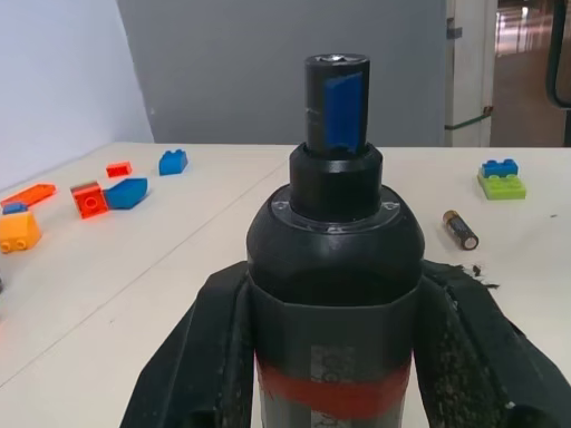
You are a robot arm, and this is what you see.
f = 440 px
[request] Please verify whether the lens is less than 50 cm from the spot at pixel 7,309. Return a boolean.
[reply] True
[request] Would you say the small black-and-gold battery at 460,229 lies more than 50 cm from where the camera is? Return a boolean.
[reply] False
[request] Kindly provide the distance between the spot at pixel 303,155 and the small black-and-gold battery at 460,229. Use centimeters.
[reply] 30.2 cm.
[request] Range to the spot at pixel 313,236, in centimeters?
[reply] 7.3 cm.
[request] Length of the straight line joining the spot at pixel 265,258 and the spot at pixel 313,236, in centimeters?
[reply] 1.0 cm.
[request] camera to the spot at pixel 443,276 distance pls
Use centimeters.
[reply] 8.0 cm.
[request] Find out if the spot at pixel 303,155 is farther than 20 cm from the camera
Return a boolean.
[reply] False
